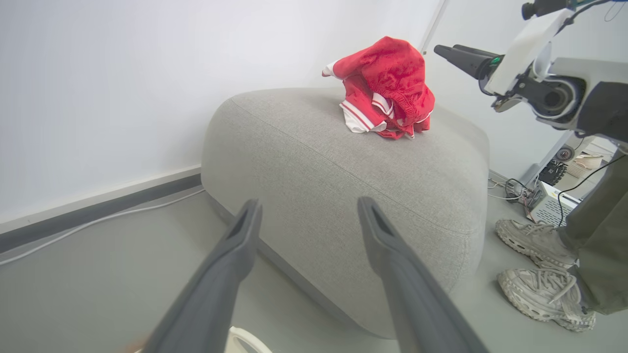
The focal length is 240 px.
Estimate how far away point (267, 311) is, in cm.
49.1
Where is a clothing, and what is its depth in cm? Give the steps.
Pixel: (388, 84)
Edge pixels: (364, 49), (405, 135)
Size in the image = √((405 - 364)² + (135 - 49)²) = 95 px
Physical size ≈ 17.5 cm
Distance from the camera = focal length · physical size / size in the image = 240 · 17.5 / 95 = 44.2 cm
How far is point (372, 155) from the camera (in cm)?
39.2
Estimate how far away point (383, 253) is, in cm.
7.6
